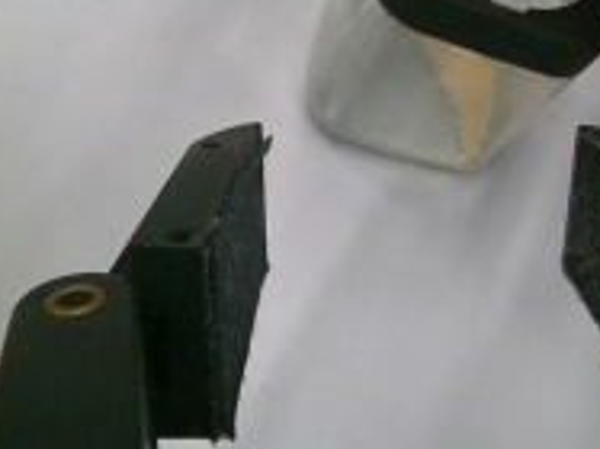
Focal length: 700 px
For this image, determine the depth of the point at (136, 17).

approximately 9.7 inches

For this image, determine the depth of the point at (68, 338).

approximately 2.7 inches

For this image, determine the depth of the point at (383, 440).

approximately 8.3 inches

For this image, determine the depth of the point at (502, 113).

approximately 8.5 inches

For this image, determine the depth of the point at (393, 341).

approximately 8.9 inches

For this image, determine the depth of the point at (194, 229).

approximately 3.1 inches

